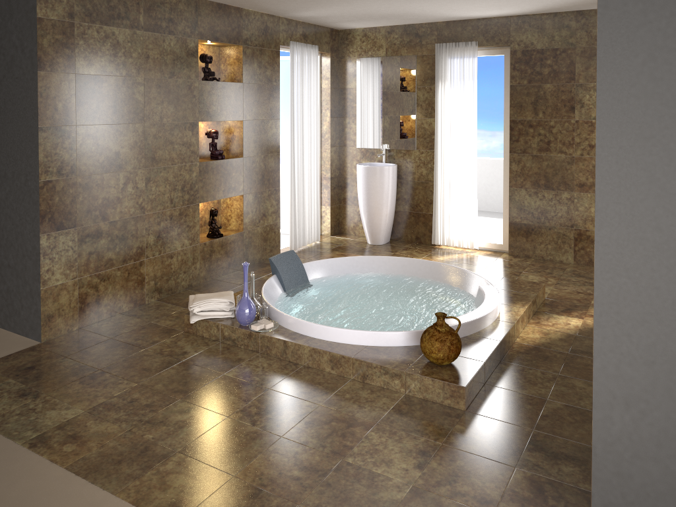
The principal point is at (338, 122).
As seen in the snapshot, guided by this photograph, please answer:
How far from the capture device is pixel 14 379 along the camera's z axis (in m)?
3.25

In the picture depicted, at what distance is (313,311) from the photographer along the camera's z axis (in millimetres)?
4101

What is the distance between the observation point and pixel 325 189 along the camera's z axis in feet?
22.6

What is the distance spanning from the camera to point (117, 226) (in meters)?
4.26

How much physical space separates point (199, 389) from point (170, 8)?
2.91 m

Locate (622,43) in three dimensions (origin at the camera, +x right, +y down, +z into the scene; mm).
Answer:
(975, -271, 1957)

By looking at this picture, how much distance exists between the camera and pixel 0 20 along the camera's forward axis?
3.93 metres

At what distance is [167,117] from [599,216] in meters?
3.54

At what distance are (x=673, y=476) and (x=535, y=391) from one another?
1250mm

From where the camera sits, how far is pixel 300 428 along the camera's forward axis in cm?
276

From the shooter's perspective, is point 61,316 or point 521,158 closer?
point 61,316

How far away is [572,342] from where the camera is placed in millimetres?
3760

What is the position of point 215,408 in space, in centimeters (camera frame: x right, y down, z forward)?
(-63, 148, 294)

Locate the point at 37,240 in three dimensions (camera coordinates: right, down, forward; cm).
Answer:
(-198, 78, 376)

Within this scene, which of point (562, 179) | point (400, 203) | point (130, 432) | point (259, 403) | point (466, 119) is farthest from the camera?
point (400, 203)

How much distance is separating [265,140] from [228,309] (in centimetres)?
217

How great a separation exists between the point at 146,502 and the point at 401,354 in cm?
154

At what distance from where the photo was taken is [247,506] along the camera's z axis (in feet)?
7.28

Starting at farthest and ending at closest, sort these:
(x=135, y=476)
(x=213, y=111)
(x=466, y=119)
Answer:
(x=466, y=119) > (x=213, y=111) > (x=135, y=476)

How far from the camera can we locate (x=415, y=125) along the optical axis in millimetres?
6471

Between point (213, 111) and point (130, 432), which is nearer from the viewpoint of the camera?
point (130, 432)

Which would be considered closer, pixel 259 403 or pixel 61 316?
pixel 259 403

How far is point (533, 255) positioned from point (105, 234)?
4.10m
